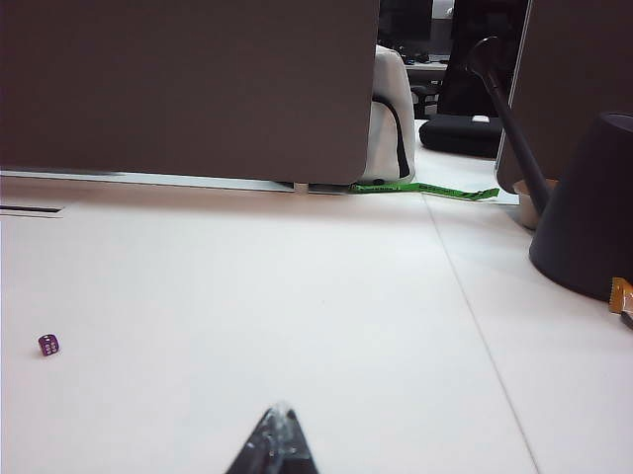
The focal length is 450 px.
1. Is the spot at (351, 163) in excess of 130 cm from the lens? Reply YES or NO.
NO
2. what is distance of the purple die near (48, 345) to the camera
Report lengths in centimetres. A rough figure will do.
36
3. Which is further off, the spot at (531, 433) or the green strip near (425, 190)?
green strip near (425, 190)
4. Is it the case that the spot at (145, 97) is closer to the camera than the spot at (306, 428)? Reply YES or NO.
NO
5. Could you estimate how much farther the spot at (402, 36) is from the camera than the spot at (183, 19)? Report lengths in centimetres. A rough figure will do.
284
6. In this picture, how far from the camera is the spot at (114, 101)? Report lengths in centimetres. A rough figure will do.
67
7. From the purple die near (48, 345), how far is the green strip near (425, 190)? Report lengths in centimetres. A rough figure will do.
58
